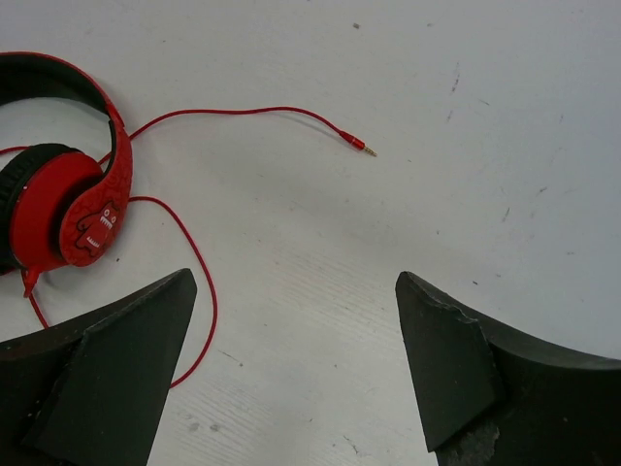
Tell me the along-axis distance from the gripper's tips to the ear cup at (31,159).
10.6 centimetres
How should I move, left or right, to get my gripper in line with the ear cup at (31,159)?
left
